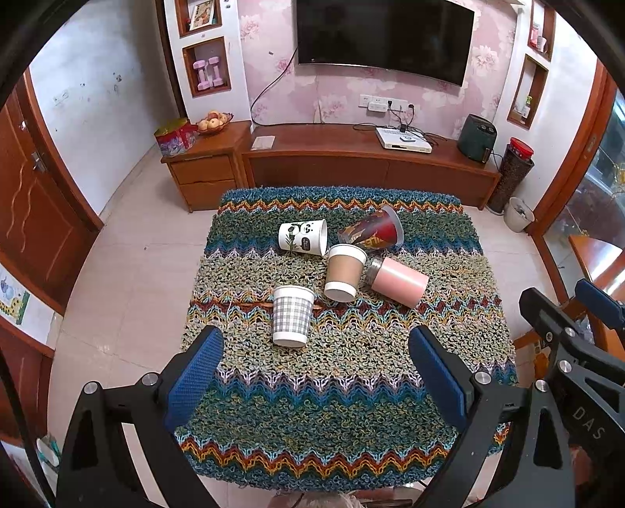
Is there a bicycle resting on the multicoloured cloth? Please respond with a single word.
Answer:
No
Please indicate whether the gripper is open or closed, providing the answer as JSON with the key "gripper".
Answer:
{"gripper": "open"}
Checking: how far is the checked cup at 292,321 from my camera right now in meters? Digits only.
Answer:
0.346
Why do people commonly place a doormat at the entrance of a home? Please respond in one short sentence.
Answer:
A doormat allows people to wipe dirt and moisture from their shoes before entering.
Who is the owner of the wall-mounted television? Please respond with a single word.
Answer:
Unknown
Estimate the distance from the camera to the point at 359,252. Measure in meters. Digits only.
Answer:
0.408
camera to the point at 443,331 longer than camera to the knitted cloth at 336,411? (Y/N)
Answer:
Y.
